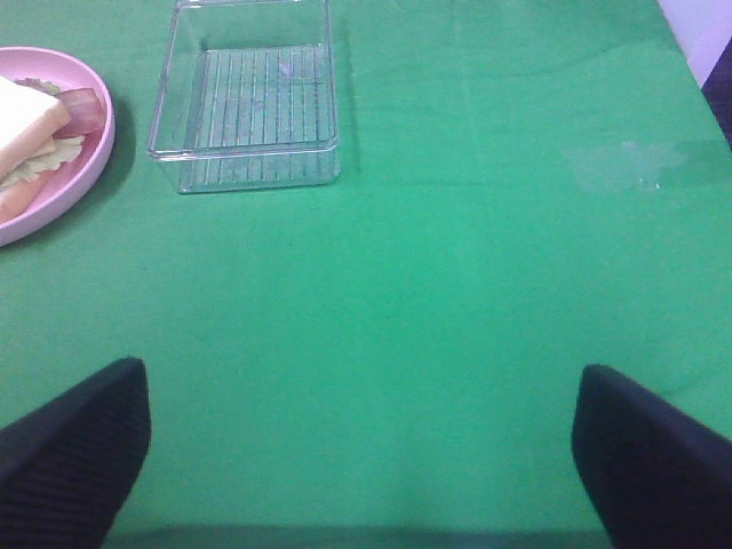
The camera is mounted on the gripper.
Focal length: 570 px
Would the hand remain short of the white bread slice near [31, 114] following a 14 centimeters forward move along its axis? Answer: Yes
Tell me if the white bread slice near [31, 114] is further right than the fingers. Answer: No
